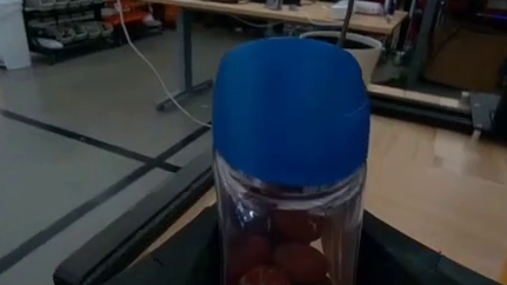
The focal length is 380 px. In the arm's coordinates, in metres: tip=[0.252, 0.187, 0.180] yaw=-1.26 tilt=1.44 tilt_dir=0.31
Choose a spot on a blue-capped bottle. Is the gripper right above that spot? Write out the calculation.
Blue-capped bottle: pixel (287, 183)
Going straight down, the gripper lands at: (287, 228)
Offset right in the picture ≈ -0.003 m
Offset up in the picture ≈ -0.020 m (as if seen from straight overhead; perspective puts the point's pixel above the landing spot)
Picture right, in the arm's axes = (cos(yaw), sin(yaw)) = (cos(-1.26), sin(-1.26)) = (0.306, -0.952)
Picture up, in the arm's axes = (-sin(yaw), cos(yaw)) = (0.952, 0.306)
Move = offset right × picture right + offset up × picture up = -0.003 × (0.306, -0.952) + (-0.020) × (0.952, 0.306) = (-0.020, -0.003) m
Goal = tip + move = (0.252, 0.187) + (-0.020, -0.003) = (0.232, 0.184) m
Length of the move = √((-0.020)² + (-0.003)²) = 0.02022 m
Lined up (within 0.02 m)? 0.02022 ≥ 0.02, so no
